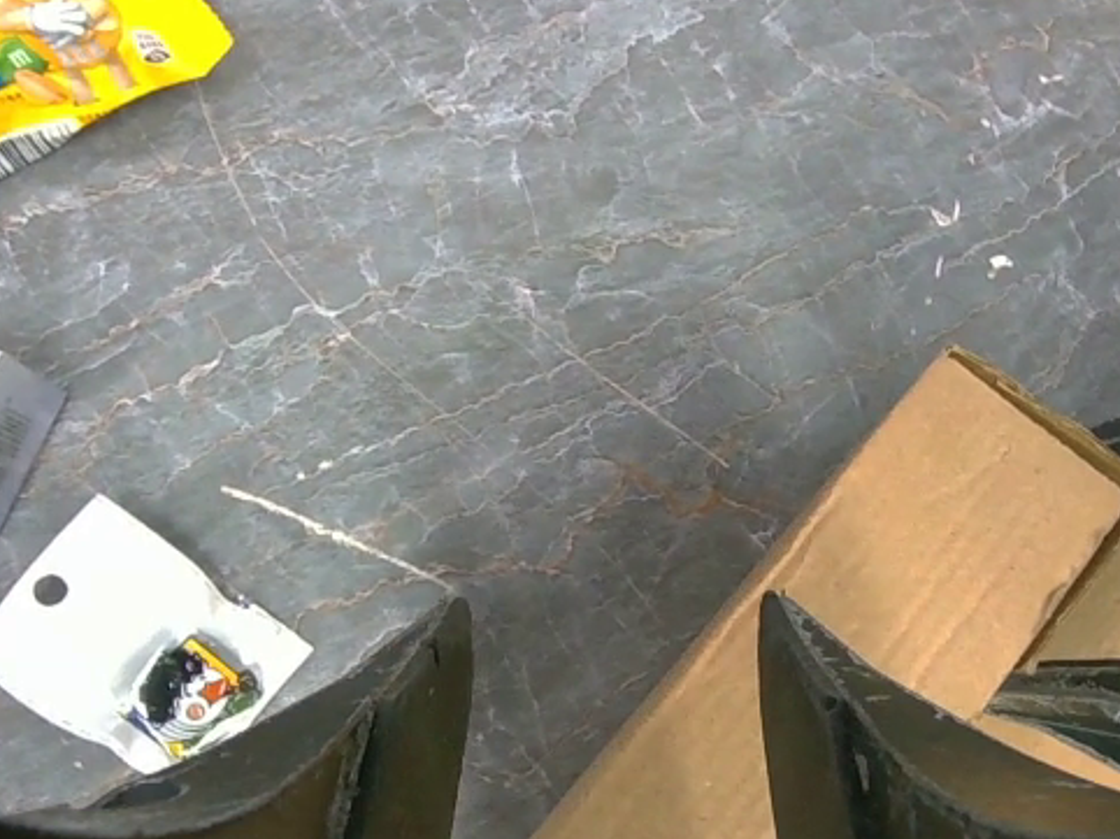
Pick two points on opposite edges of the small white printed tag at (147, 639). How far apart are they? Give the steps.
Real size ≈ 4.8 cm
Edges: (79, 735), (197, 571)
Size in pixels = √((197 - 79)² + (735 - 571)²) = 202 px
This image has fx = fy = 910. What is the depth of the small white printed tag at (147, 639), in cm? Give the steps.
Depth = focal length · real size / size in pixels = 910 · 4.8 / 202 = 21.6 cm
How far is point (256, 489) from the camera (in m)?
0.251
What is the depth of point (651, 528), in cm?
27.0
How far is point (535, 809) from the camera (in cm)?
25.1
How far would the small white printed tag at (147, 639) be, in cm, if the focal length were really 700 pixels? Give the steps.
Depth = focal length · real size / size in pixels = 700 · 4.8 / 202 = 16.6 cm
